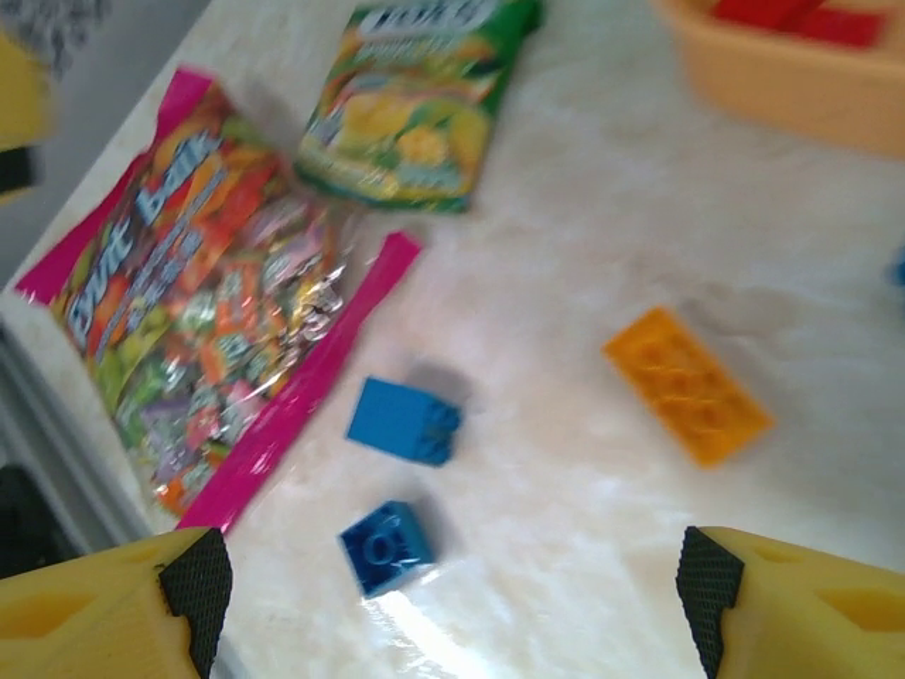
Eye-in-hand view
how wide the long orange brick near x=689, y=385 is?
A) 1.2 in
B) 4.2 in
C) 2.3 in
A)
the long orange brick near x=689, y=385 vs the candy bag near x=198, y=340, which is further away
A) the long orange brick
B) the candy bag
B)
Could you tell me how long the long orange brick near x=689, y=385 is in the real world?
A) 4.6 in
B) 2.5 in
B)
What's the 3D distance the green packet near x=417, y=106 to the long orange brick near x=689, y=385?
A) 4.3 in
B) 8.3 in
B)
